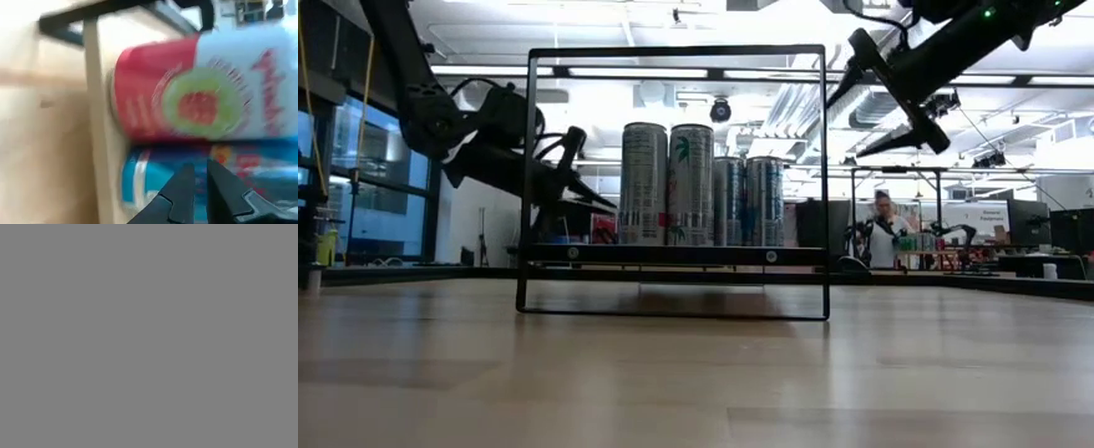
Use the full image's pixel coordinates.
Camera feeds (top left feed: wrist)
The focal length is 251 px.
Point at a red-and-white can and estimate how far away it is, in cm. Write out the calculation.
Pixel: (224, 86)
Edge pixels: (219, 31), (224, 140)
Size in the image = sqrt((224 - 219)^2 + (140 - 31)^2) = 109 px
True size ≈ 5.9 cm
Depth = focal length * true size / size in the image = 251 * 5.9 / 109 = 13.6 cm
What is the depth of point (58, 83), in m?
0.176
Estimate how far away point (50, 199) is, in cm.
16.6
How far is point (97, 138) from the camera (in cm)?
15.7
